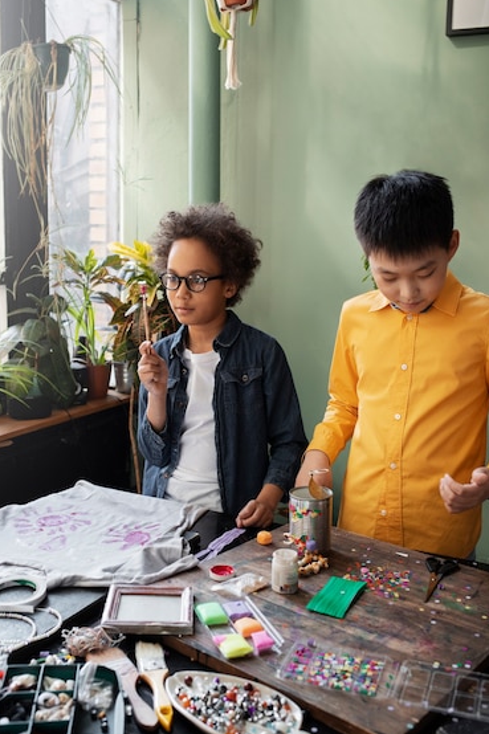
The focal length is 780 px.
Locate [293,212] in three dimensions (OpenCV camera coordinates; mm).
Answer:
(211, -663, 3330)

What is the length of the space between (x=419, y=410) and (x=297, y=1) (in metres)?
2.11

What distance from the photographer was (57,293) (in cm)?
312

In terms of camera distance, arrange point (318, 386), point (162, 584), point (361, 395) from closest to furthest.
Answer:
point (162, 584)
point (361, 395)
point (318, 386)

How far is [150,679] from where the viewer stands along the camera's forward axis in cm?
120

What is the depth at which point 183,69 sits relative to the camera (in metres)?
3.39

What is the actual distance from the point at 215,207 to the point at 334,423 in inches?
31.7

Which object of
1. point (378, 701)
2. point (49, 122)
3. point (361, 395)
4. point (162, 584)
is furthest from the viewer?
point (49, 122)

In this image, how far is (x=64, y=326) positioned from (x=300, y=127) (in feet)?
4.22

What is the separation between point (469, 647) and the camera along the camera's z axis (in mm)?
1271

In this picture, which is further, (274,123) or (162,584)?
(274,123)

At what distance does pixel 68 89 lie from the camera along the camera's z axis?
9.71ft

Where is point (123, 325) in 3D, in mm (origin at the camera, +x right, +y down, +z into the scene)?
(-484, -168, 3108)

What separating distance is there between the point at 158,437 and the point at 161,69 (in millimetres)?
2004

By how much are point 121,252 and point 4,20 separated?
936 millimetres

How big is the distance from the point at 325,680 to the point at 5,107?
7.81ft

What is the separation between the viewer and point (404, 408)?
1846mm

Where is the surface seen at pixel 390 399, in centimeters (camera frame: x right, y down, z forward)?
(35, 8, 187)

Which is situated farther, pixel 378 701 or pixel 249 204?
pixel 249 204

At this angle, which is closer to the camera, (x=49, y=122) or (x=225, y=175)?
(x=49, y=122)

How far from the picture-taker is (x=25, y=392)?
2811mm

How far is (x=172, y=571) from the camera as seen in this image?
4.92 feet

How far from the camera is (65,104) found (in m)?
3.16
